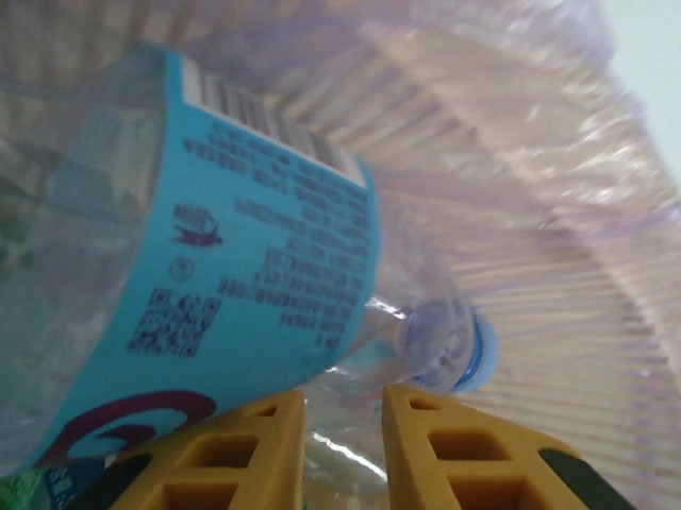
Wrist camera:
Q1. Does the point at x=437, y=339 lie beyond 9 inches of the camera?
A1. Nope.

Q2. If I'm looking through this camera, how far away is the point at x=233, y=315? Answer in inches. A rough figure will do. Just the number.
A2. 2

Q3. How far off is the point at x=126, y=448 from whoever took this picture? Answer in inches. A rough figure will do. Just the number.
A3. 2

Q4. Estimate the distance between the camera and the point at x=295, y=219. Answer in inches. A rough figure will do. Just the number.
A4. 2

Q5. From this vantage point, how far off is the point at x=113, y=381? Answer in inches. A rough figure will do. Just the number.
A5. 2

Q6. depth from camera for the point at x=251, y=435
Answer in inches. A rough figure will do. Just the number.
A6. 3

